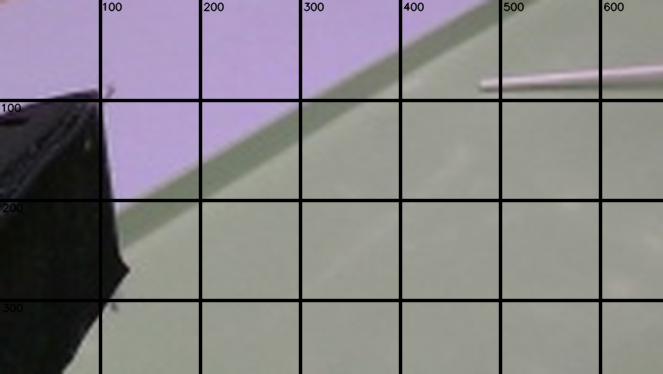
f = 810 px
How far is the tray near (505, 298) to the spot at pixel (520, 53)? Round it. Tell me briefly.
Approximately 15 cm.
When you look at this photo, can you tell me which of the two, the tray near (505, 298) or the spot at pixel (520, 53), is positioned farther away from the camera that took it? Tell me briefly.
Looks like the spot at pixel (520, 53).
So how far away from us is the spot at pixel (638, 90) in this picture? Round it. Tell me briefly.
Somewhere near 33 cm.
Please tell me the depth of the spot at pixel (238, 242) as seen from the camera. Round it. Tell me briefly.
Close to 28 cm.
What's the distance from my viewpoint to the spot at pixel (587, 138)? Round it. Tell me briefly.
That's 31 cm.
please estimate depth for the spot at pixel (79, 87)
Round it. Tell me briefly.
Roughly 38 cm from the viewpoint.
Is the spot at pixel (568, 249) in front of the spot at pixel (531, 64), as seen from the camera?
Yes.
